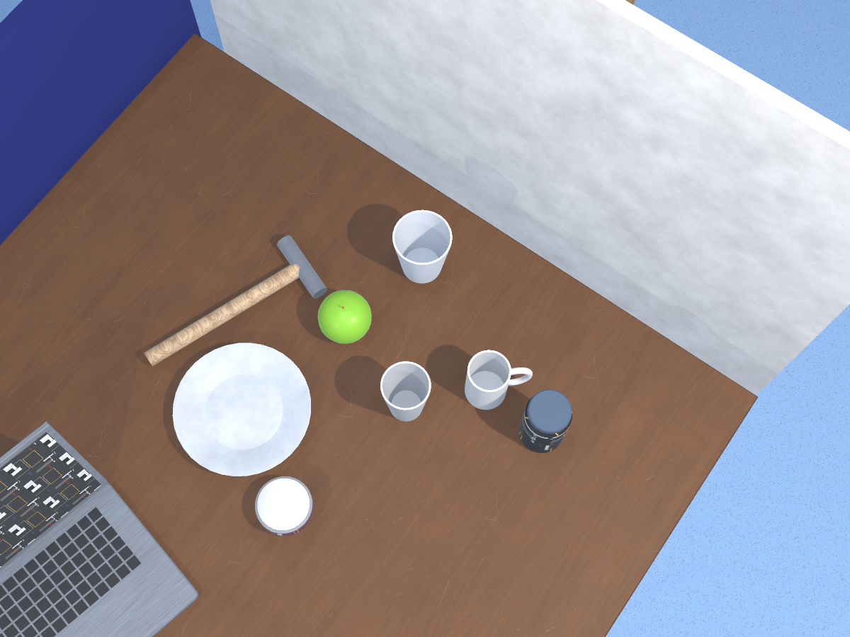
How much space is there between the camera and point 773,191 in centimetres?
143.1

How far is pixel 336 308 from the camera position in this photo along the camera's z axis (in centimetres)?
174.6

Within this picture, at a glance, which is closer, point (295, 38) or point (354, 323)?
point (354, 323)

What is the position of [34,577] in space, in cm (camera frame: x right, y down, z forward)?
(-57.0, 37.8, 166.7)

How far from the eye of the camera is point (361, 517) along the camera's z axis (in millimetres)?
1714

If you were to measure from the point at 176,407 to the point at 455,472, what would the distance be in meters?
0.438

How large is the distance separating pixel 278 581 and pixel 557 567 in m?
0.413

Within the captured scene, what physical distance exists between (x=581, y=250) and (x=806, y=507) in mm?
916

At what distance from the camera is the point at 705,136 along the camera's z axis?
4.676ft

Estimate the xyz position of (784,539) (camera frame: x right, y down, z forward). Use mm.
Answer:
(758, 467, 2408)

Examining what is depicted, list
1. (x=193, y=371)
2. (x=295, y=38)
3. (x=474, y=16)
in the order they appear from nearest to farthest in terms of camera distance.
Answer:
(x=474, y=16) → (x=193, y=371) → (x=295, y=38)

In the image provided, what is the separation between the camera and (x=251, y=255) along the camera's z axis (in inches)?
73.10

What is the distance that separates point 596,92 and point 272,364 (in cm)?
65.6

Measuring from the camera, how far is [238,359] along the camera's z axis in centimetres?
178.3

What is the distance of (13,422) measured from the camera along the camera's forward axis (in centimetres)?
175.9

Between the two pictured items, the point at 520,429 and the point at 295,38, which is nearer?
the point at 520,429

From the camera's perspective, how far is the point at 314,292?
181.1 centimetres
